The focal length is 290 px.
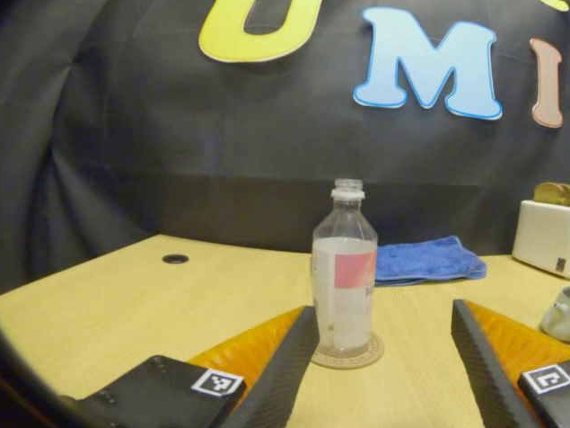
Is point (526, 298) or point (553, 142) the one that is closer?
point (526, 298)

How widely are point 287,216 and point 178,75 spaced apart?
1.633 ft

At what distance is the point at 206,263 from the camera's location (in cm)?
56.8

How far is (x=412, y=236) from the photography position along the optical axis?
0.60m

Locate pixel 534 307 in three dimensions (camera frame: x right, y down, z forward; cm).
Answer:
(35.6, 18.4, 29.3)

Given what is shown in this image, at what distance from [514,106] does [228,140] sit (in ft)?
2.37

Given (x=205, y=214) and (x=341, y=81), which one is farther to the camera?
(x=205, y=214)

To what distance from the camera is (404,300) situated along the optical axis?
400mm

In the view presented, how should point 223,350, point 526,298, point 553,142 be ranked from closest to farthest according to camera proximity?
point 223,350, point 526,298, point 553,142

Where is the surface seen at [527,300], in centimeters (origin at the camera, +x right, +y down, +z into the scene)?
(37.0, 18.0, 32.3)

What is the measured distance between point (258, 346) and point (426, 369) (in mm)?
223

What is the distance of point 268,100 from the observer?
0.61m

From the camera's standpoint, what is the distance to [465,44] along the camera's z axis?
493 mm

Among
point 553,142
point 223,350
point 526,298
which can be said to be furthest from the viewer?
point 553,142

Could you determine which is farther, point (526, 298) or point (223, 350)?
point (526, 298)

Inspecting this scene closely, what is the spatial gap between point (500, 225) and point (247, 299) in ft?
2.00

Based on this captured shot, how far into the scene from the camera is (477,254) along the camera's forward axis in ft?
1.93

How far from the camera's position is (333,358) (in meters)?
0.27

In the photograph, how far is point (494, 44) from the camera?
18.78 inches

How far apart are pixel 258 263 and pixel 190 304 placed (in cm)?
22.0

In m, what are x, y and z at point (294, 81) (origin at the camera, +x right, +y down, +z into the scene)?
(0.005, -0.335, 0.589)

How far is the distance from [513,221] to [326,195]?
0.49 meters

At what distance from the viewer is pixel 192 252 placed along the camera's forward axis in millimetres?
635
